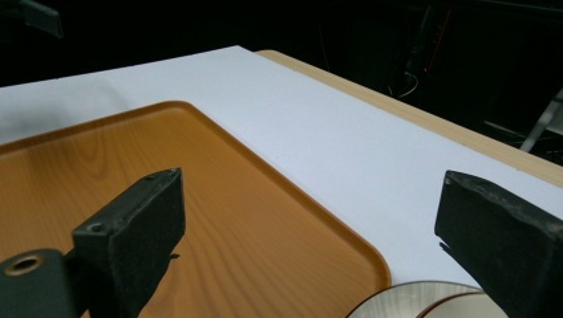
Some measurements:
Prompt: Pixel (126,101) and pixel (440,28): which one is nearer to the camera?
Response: Closer: pixel (126,101)

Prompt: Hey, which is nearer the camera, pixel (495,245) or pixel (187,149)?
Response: That would be pixel (495,245).

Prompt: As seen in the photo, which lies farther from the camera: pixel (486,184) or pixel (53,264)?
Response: Pixel (486,184) is the more distant one.

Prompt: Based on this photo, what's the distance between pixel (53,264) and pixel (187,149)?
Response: Straight line: 30.6 cm.

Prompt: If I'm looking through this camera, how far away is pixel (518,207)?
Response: Its depth is about 6.7 cm.

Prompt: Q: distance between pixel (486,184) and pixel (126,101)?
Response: Roughly 48.5 cm in a straight line.

